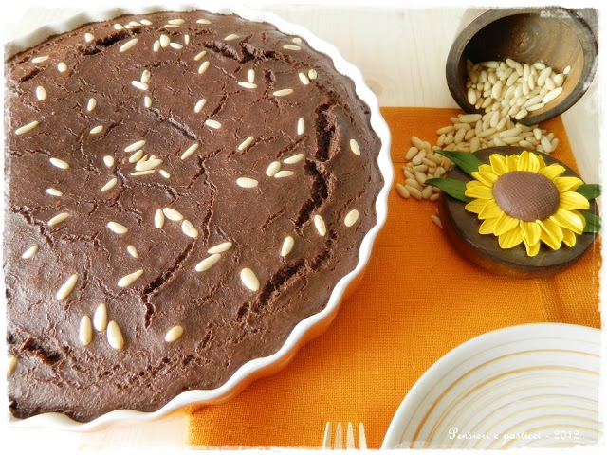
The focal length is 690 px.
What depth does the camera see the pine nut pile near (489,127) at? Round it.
around 45 cm
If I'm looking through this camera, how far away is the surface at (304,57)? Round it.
around 41 cm
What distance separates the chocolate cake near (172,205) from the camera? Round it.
around 35 cm
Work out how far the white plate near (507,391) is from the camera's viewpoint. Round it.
around 34 cm
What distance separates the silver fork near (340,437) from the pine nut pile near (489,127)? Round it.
around 22 cm
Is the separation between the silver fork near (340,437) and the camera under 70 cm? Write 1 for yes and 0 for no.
1
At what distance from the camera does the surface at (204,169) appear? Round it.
around 36 cm
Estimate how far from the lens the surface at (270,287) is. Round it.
around 34 cm
